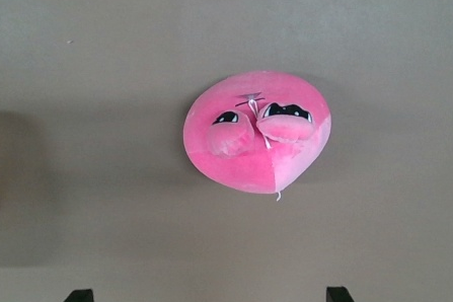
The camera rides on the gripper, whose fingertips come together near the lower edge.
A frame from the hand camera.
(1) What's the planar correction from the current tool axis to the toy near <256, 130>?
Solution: Shift 0.034 m right and 0.054 m up.
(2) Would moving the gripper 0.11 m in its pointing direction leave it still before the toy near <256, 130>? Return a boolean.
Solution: True
